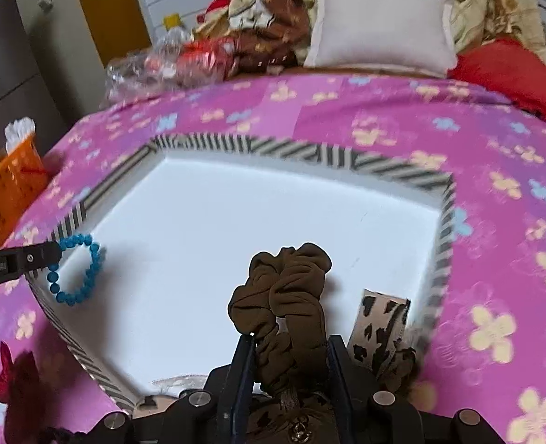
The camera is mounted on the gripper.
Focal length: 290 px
Give the depth of the brown scrunchie seen at <283, 286> relative to the camera. Answer in centimeters. Answer in JSON. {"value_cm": 12.6}
From the viewpoint of this shot, is the leopard-print bow seen at <380, 321> under 5 centimeters away? Answer in JSON. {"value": false}
How far would I have to move to get from the leopard-print bow seen at <380, 321> to the brown scrunchie seen at <283, 286> in a straight line? Answer in centimeters. Answer in JSON. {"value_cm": 5.1}
Find the distance between the point at <468, 278> and the camera. Answer in centimeters. Answer in JSON. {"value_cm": 15.7}
Need depth of the point at <256, 211> from the camera. Answer in centimeters. Answer in JSON. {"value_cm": 23.7}
how far away is the point at <52, 294> from the camera in this shot
Answer in centimeters. Answer in JSON. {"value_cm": 22.2}
Say the depth of the point at <432, 215>. Answer in centimeters. Answer in JSON. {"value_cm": 20.0}
At what distance from the camera does the point at <343, 300> appear? Answer in centimeters. Answer in JSON. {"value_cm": 16.5}
